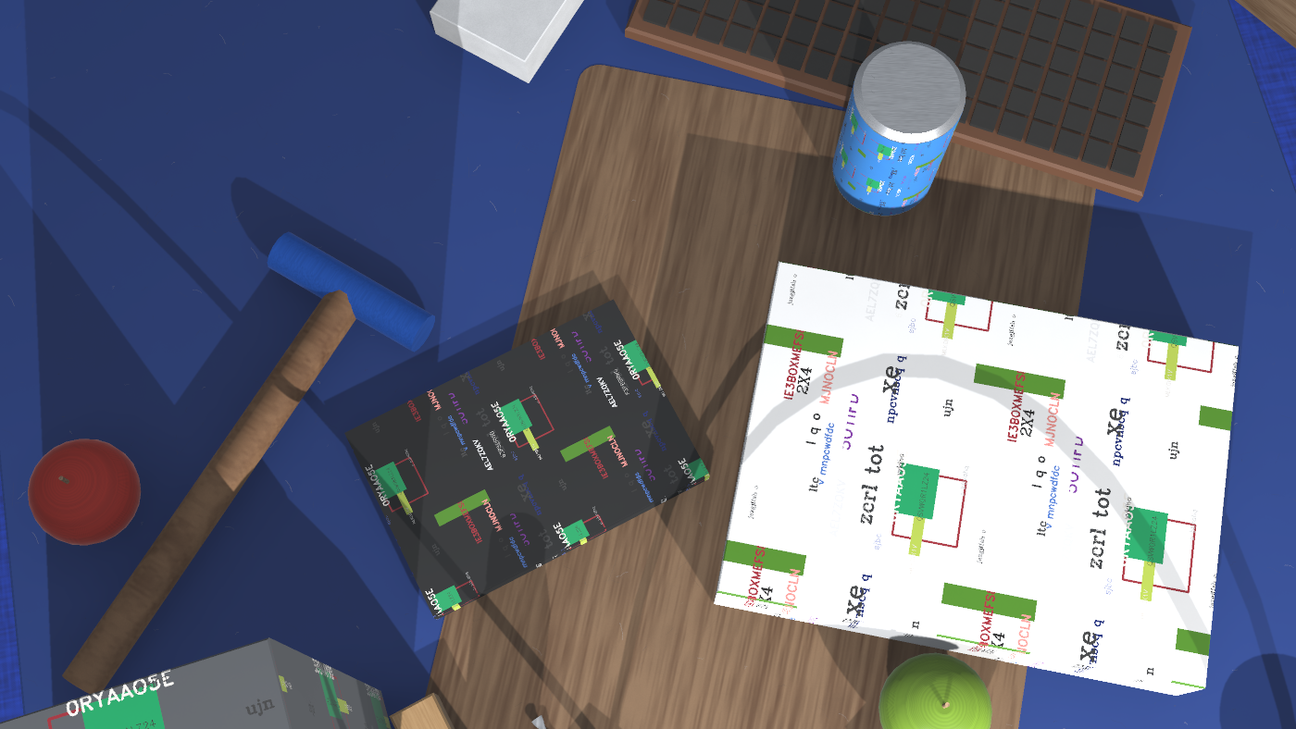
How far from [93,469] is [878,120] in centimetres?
50.4

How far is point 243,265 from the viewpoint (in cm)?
101.7

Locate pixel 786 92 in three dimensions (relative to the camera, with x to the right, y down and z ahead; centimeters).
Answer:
(9.3, -18.2, 105.0)

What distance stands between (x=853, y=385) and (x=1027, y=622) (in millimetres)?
170

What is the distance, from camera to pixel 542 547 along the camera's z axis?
951mm

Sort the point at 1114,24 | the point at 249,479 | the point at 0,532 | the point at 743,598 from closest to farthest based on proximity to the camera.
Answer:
the point at 743,598
the point at 249,479
the point at 1114,24
the point at 0,532

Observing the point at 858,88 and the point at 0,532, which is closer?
the point at 858,88

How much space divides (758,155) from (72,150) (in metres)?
0.456

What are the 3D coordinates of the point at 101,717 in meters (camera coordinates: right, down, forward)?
(-0.230, 0.148, 0.657)

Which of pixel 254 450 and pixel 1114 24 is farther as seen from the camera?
pixel 1114 24

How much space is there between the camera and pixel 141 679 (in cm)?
66.2

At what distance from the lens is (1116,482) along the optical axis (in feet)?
3.015

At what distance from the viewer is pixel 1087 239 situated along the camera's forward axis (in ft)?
3.342

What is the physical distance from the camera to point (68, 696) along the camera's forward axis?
0.940 m

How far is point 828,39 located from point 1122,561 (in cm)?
39.0

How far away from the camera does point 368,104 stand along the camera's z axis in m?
1.049

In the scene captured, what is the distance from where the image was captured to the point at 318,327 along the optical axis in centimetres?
97.8
